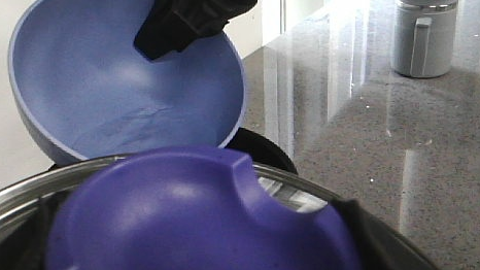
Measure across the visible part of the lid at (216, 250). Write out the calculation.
Actual size ≈ 4.8 cm
Edge pixels: (46, 250), (355, 250)
Size in pixels = 355 - 46 = 309 px
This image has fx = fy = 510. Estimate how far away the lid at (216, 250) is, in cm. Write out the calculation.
Depth = focal length × actual size / size in pixels = 510 × 4.8 / 309 = 7.9 cm
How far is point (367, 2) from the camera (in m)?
1.155
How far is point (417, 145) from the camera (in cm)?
60.5
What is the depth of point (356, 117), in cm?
67.6
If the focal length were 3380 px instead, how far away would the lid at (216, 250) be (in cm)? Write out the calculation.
Depth = focal length × actual size / size in pixels = 3380 × 4.8 / 309 = 52.5 cm
